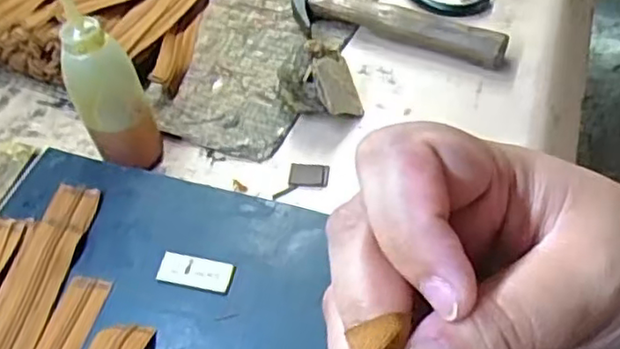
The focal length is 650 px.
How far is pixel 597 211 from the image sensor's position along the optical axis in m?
0.182

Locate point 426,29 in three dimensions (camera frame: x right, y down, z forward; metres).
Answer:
(0.100, -0.124, 0.560)

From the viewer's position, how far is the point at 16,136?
552mm

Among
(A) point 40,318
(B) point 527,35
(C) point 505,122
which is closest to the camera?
(A) point 40,318

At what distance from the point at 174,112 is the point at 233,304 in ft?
0.660

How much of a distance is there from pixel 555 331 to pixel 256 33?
0.486 m

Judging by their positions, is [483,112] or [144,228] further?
[483,112]

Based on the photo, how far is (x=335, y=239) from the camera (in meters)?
0.176

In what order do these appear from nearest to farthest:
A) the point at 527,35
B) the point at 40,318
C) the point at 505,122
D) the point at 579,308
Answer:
the point at 579,308, the point at 40,318, the point at 505,122, the point at 527,35

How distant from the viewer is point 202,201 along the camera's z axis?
464mm

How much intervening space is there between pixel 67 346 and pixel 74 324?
0.014m

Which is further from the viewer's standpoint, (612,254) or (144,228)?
(144,228)

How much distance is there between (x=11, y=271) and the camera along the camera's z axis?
43.3 cm

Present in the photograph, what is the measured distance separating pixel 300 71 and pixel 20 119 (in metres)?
0.254

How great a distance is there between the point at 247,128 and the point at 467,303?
0.391 metres

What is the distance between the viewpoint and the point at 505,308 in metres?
0.160

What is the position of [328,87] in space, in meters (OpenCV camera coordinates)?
(0.014, -0.067, 0.502)

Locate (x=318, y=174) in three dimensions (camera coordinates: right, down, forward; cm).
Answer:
(0.6, 0.0, 49.9)

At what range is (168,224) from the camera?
45.3 centimetres

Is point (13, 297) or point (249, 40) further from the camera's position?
point (249, 40)

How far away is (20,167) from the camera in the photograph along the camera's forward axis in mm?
524

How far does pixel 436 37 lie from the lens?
55.9cm

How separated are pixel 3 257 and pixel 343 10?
345mm
